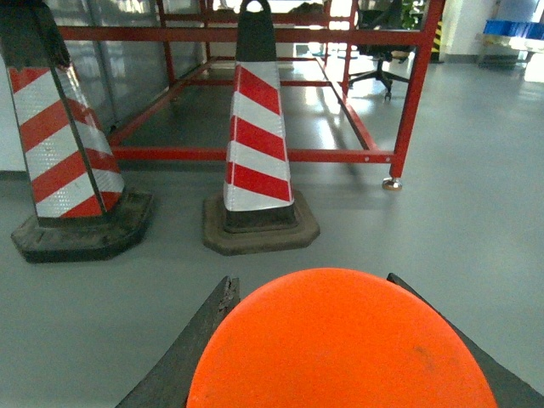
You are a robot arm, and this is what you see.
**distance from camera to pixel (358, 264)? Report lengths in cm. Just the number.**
98.9

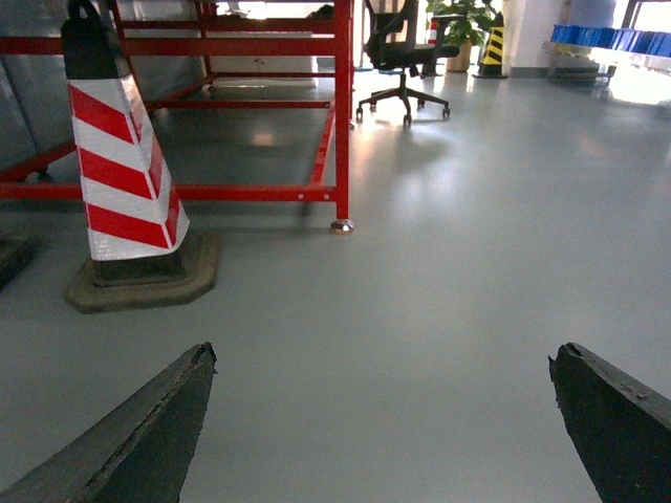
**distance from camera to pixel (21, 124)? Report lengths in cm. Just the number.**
173.2

